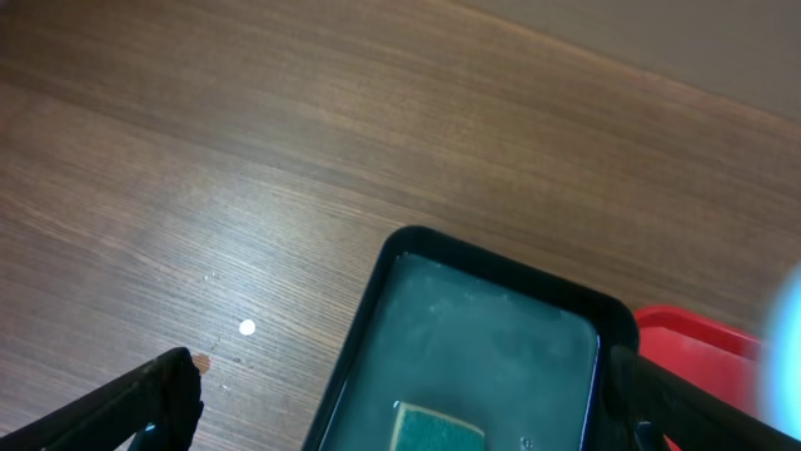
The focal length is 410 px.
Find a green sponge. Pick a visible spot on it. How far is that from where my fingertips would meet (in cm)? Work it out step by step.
Where the fingertips would meet: at (396, 370), depth ≈ 9.5 cm
Green sponge: at (429, 431), depth ≈ 25.1 cm
Forward = object depth - fingertip depth = 25.1 - 9.5 = 15.6 cm
Right of the fingertips ≈ 1.9 cm
Down from the fingertips ≈ 9.4 cm
Distance = √(forward² + right² + down²) = √(15.6² + 1.9² + 9.4²) = 18.3 cm
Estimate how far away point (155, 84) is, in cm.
36.7
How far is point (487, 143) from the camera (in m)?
0.37
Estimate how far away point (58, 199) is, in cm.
31.9
